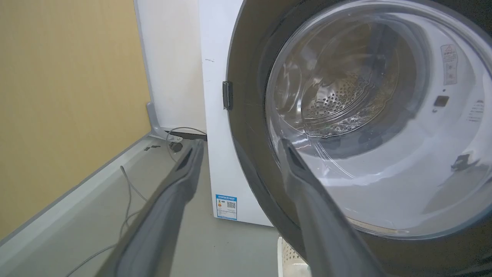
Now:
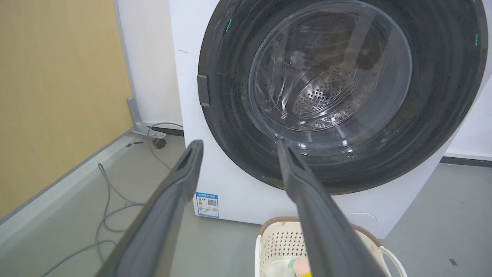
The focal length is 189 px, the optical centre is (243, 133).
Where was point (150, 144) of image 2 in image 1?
[168, 148]
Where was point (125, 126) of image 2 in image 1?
[143, 130]
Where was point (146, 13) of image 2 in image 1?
[164, 23]
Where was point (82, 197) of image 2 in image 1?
[105, 198]
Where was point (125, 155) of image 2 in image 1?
[144, 158]
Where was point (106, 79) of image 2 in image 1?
[127, 86]
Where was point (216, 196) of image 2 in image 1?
[235, 198]
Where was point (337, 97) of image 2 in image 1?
[353, 101]
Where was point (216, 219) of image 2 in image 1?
[235, 222]
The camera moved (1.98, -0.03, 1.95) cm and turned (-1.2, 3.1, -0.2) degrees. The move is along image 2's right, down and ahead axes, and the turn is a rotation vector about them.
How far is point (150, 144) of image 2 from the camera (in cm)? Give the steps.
Same point in image 1: (168, 148)
Lens distortion: small
Without the rotation = (168, 148) rotated by (1.2, -3.1, 0.2) degrees = (156, 144)
Shift in x = 156 − 150 = 6 px, too small to triangulate
Depth by eye ≈ 104.8 cm
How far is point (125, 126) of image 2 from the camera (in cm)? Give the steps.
Same point in image 1: (143, 130)
Lens distortion: small
Without the rotation = (143, 130) rotated by (1.2, -3.1, 0.2) degrees = (129, 126)
Shift in x = 129 − 125 = 4 px, too small to triangulate
Depth by eye ≈ 99.5 cm
